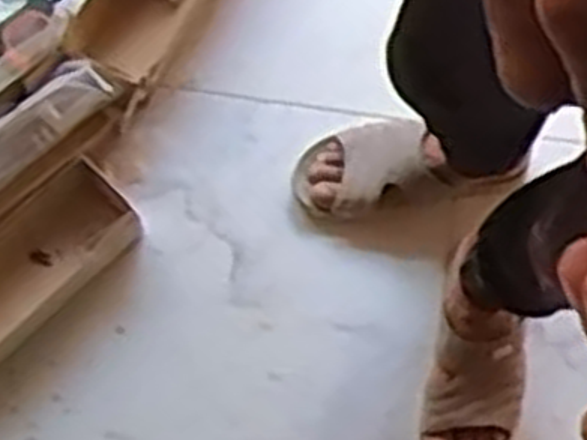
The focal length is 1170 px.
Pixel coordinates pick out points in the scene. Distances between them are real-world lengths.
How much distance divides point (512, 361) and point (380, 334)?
14.7 cm

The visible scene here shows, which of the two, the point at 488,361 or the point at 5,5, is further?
the point at 5,5

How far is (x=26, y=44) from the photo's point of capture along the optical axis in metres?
1.319

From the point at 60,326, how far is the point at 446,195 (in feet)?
1.465

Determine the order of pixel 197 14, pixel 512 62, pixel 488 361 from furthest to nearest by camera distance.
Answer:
pixel 197 14, pixel 488 361, pixel 512 62

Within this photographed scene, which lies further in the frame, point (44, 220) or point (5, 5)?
point (5, 5)

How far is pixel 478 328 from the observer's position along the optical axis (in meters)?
1.220

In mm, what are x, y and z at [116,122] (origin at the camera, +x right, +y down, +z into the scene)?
(-198, -109, 1311)

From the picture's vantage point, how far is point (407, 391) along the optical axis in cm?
126.1

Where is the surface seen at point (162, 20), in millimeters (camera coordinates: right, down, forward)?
(-151, -231, 1359)

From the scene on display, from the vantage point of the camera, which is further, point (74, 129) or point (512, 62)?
point (74, 129)

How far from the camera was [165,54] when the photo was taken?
1.338 meters

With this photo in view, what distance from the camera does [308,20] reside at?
1.375m

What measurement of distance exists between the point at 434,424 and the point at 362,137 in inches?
12.92

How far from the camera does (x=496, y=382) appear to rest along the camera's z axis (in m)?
1.232

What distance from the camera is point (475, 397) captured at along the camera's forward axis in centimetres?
123.0

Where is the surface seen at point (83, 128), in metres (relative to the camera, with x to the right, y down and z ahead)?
(-0.235, -0.102, 1.307)

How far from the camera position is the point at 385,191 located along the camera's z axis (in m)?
1.286

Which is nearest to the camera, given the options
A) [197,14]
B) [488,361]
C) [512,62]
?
[512,62]

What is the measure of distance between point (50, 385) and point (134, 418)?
98 millimetres

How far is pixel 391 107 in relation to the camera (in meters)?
1.359

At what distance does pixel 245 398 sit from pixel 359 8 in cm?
47.9

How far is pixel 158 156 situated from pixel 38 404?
303 mm
